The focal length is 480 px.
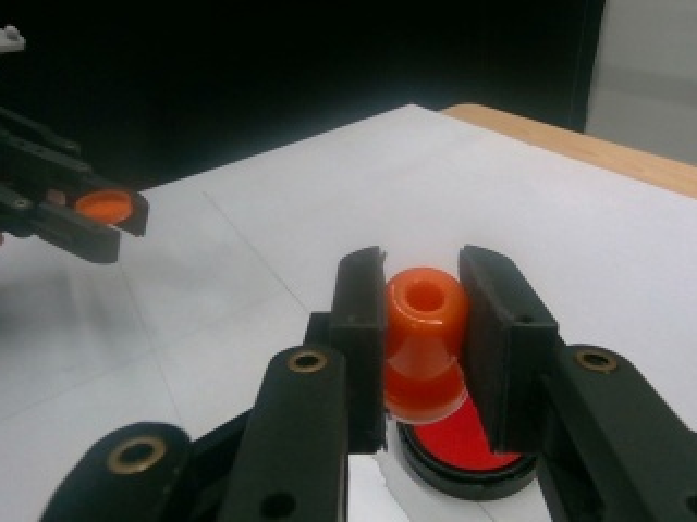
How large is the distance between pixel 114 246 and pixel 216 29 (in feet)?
1.762

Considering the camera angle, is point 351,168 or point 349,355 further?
point 351,168

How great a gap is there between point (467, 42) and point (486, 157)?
69.8 centimetres

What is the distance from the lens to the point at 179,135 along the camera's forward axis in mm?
685

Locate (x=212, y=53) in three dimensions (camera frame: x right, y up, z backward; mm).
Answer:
(-194, 299, -692)

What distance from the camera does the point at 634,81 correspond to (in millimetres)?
1420

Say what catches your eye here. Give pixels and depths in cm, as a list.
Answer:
- orange plastic stamp (423,344): 9.0 cm

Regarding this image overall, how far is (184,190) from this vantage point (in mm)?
481

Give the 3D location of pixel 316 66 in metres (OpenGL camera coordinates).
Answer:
(-0.052, 0.329, -0.803)

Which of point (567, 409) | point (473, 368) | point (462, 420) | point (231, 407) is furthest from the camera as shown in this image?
point (231, 407)

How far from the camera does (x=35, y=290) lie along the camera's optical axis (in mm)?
370

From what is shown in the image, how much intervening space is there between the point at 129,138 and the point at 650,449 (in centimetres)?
69.9

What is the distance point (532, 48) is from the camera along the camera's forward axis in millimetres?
1179

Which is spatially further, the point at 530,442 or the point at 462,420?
the point at 462,420

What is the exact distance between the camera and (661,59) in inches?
52.51

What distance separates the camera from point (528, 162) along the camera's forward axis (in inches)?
17.13

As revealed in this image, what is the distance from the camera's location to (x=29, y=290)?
37.1 centimetres

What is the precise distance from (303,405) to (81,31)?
67.7 centimetres
